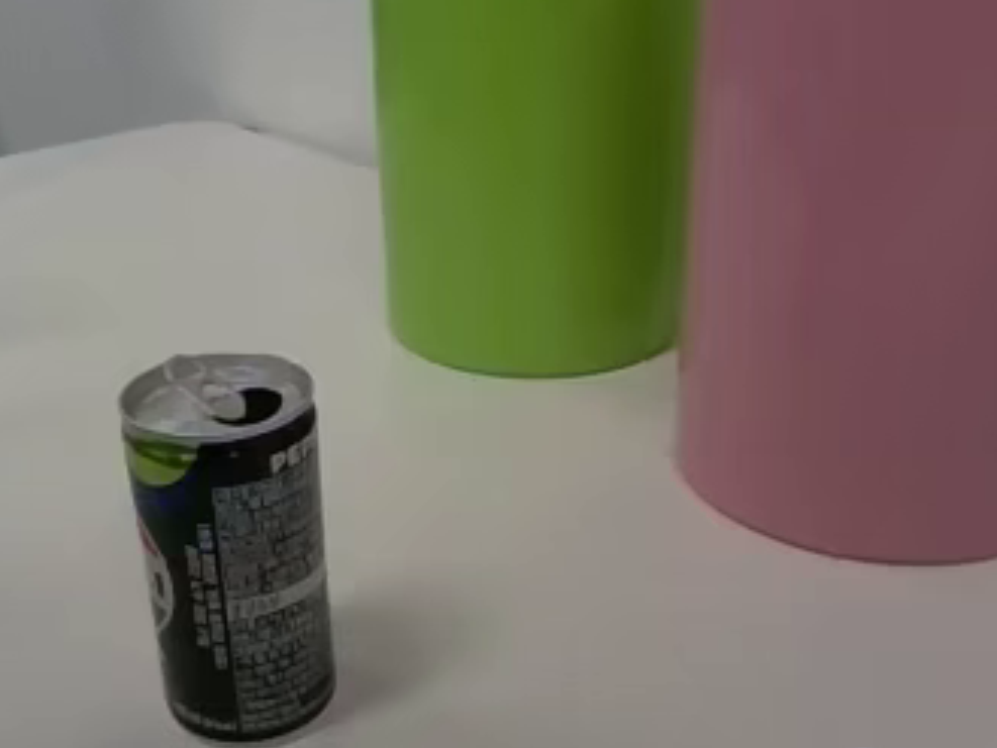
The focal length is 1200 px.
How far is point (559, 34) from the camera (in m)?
0.490
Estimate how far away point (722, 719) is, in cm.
35.1
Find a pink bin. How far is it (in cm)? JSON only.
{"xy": [910, 192], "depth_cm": 36.1}
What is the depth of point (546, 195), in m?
0.525
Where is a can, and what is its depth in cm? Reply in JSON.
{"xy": [222, 479], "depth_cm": 30.3}
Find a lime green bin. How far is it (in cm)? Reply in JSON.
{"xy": [531, 65], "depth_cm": 49.8}
